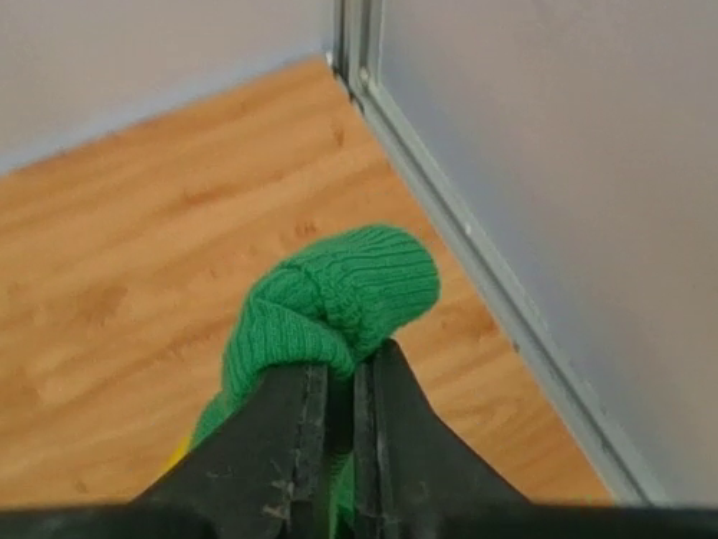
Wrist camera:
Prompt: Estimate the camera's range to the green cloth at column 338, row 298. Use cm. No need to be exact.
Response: Its depth is about 13 centimeters.

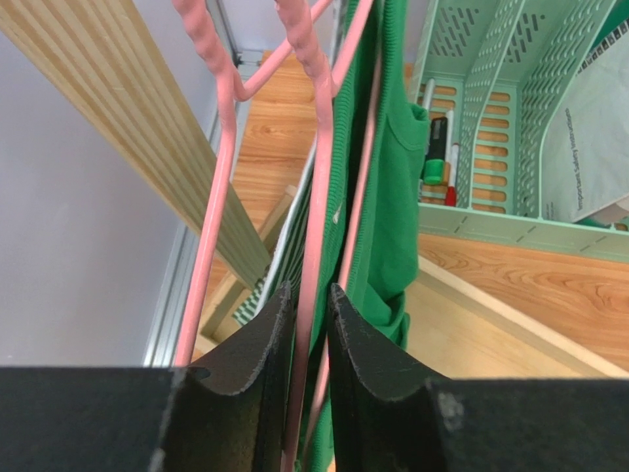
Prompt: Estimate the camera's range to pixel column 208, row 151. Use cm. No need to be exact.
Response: Its depth is about 29 centimeters.

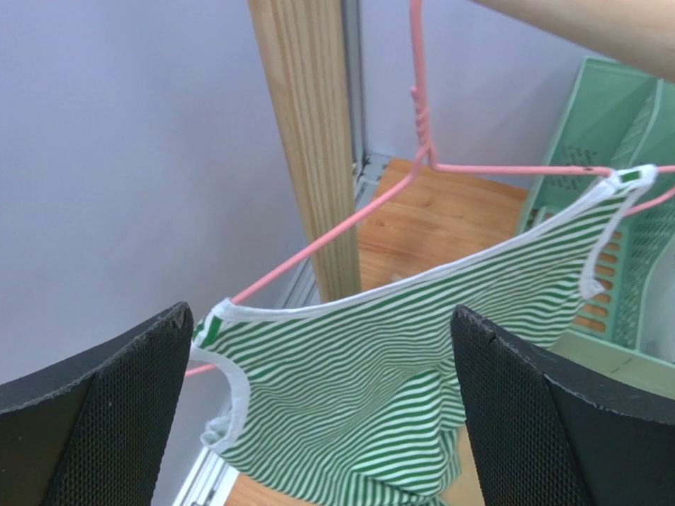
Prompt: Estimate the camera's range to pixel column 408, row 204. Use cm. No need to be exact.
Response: Its depth is about 79 centimeters.

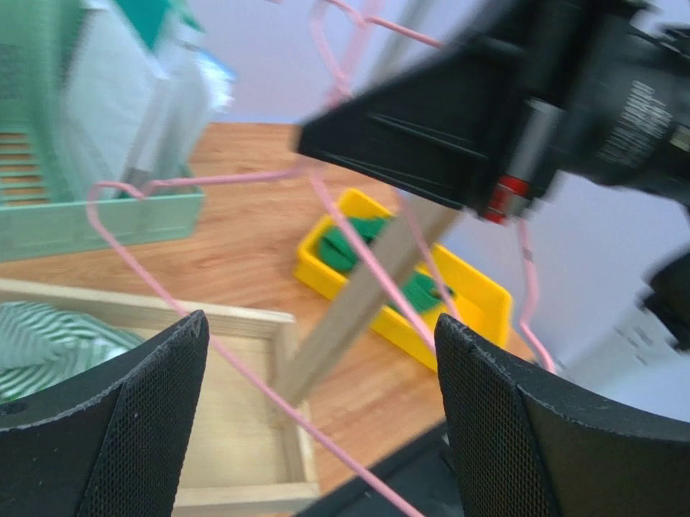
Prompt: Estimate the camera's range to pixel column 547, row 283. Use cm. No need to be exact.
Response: Its depth is about 91 centimeters.

